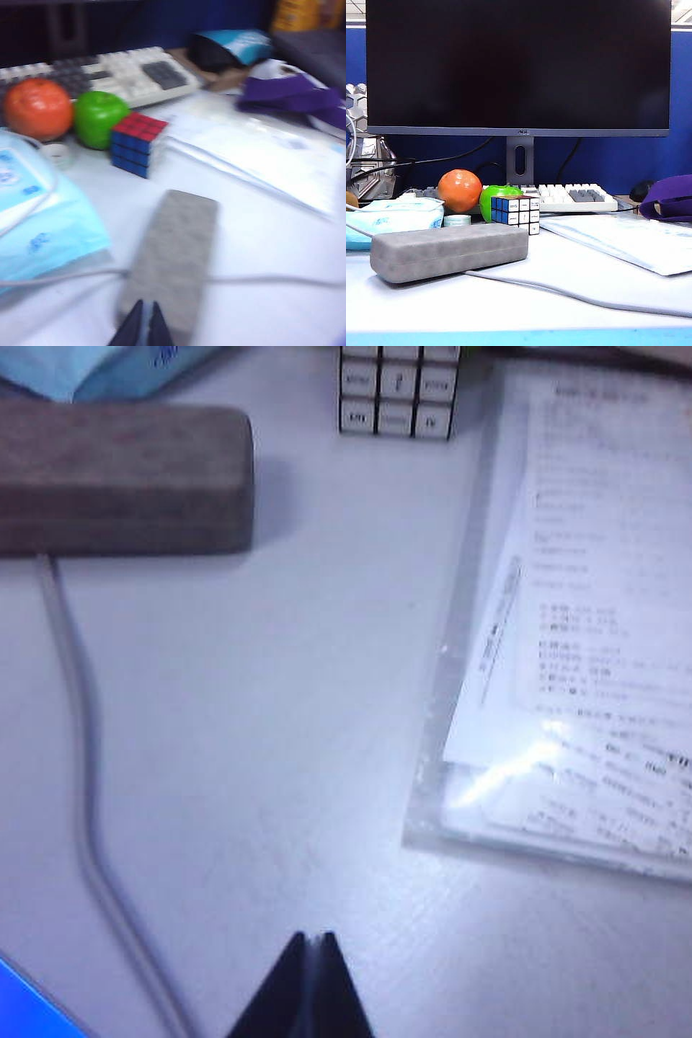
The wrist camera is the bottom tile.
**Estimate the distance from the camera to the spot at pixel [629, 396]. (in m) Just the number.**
0.349

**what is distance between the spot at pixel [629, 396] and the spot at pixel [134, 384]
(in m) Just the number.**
0.263

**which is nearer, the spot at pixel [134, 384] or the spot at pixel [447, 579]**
spot at pixel [447, 579]

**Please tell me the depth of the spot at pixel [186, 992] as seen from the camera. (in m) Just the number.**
0.161

